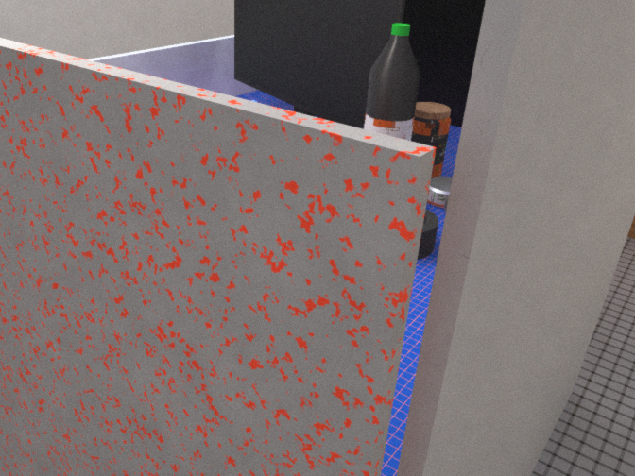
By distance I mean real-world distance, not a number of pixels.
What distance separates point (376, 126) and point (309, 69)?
1.092ft

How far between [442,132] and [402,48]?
0.214 metres

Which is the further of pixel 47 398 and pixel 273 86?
pixel 273 86

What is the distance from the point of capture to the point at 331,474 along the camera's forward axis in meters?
0.459

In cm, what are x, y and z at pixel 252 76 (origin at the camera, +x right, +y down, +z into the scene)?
(-16.7, -41.8, 153.7)

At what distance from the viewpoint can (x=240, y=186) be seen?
40.5 cm

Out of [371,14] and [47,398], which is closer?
[47,398]

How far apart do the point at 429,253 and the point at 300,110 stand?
1.973ft

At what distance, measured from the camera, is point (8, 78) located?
52.6 cm

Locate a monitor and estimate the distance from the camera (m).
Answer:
[314, 52], 1.306 m

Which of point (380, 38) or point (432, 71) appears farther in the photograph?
point (432, 71)

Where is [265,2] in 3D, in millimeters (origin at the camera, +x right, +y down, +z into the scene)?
(-124, -560, 1415)

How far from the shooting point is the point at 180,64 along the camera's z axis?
1523 millimetres

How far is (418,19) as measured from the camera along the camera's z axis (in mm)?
1551

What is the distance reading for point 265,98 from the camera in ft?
5.696

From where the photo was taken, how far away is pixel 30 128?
0.534 m

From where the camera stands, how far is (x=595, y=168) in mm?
693

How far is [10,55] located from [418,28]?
1.234 meters
